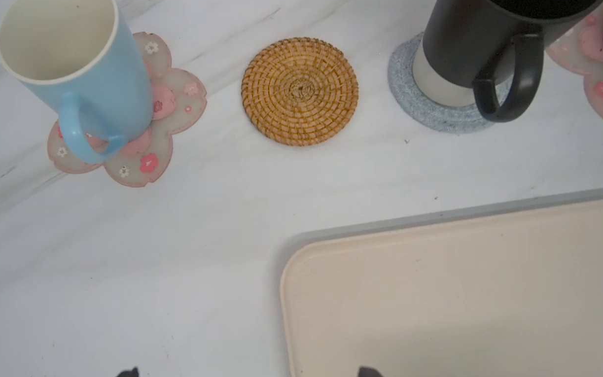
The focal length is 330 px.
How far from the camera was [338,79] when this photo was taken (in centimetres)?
32.3

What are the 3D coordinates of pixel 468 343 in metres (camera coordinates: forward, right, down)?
(0.263, 0.119, 0.107)

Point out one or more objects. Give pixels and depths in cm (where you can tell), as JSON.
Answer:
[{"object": "light blue cup", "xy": [83, 57]}, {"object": "bare rattan coaster", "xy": [299, 90], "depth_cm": 31.7}, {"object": "pink flower coaster", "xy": [178, 119], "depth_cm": 30.0}]

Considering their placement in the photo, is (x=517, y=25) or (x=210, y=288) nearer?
(x=517, y=25)

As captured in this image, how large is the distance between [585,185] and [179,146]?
345 millimetres

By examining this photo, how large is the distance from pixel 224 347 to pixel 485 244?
0.219m

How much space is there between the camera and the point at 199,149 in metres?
0.295

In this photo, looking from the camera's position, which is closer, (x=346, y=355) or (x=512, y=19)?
(x=512, y=19)

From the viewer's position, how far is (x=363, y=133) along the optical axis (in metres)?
0.313

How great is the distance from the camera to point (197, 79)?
1.032 feet

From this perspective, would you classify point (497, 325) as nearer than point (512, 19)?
No

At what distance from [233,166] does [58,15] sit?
0.169 meters

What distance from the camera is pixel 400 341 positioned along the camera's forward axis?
0.258 m

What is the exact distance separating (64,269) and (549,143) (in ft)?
1.397

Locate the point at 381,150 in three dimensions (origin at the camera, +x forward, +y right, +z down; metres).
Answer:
(0.309, 0.067, -0.031)

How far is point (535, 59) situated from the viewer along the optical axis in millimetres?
229

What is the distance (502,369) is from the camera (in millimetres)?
260

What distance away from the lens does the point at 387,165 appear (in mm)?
305
